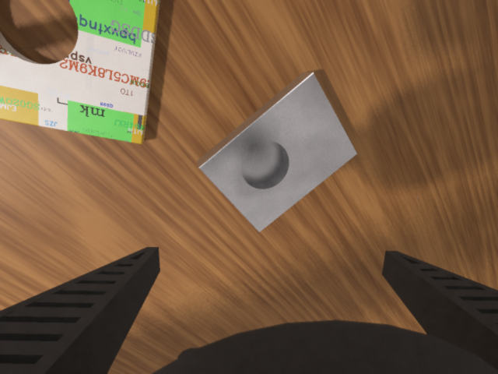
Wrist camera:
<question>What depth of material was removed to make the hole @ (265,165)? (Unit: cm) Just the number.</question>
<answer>1.0</answer>
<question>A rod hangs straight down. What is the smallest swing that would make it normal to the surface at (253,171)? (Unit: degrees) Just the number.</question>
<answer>0</answer>
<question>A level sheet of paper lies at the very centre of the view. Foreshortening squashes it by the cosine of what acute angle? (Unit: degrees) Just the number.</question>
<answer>26</answer>
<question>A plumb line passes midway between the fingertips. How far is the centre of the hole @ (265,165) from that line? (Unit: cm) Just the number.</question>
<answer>2.5</answer>
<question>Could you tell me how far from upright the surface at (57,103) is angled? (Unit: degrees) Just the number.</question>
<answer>90</answer>
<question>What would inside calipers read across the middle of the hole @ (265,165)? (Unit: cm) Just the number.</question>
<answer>3.0</answer>
